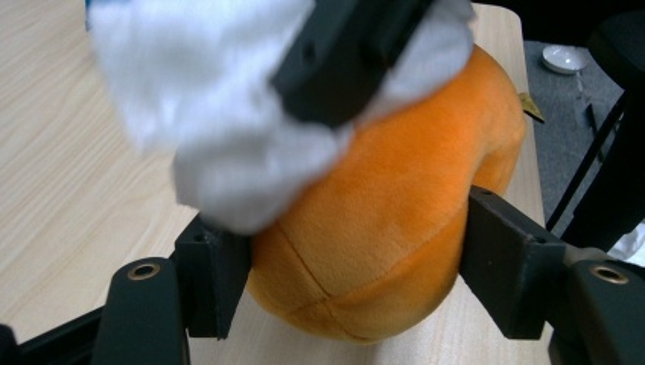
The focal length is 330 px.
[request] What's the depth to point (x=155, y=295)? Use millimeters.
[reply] I'd say 58 millimeters.
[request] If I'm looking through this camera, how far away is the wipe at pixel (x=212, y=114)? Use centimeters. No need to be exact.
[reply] Estimated at 6 centimeters.
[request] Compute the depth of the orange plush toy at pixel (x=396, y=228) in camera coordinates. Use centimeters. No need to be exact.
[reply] Its depth is about 7 centimeters.
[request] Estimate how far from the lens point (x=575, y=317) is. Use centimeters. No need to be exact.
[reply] 6 centimeters or so.
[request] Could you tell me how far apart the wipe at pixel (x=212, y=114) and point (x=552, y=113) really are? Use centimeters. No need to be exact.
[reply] Estimated: 142 centimeters.
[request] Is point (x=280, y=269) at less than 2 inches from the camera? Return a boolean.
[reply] False
